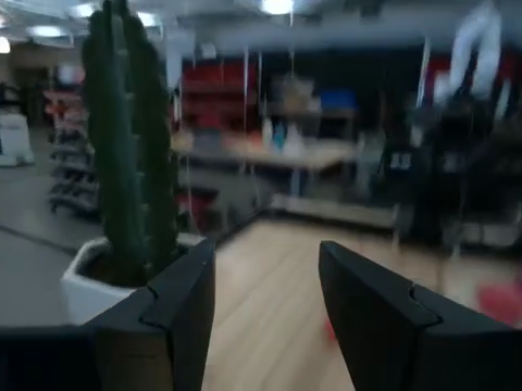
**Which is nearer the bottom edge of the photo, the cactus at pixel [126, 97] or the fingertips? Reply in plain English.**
The fingertips are closer to the bottom edge than the cactus at pixel [126, 97].

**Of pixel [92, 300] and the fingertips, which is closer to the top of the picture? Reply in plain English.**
The fingertips are nearer the top of the picture than pixel [92, 300].

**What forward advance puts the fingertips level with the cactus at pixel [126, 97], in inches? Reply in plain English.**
The forward offset of the cactus at pixel [126, 97] from the gripper's fingertips along the gripper's pointing direction is 7.2 in.

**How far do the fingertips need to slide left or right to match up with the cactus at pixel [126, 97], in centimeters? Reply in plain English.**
The TCP must translate sideways to align with the cactus at pixel [126, 97], by 9.4 cm left.

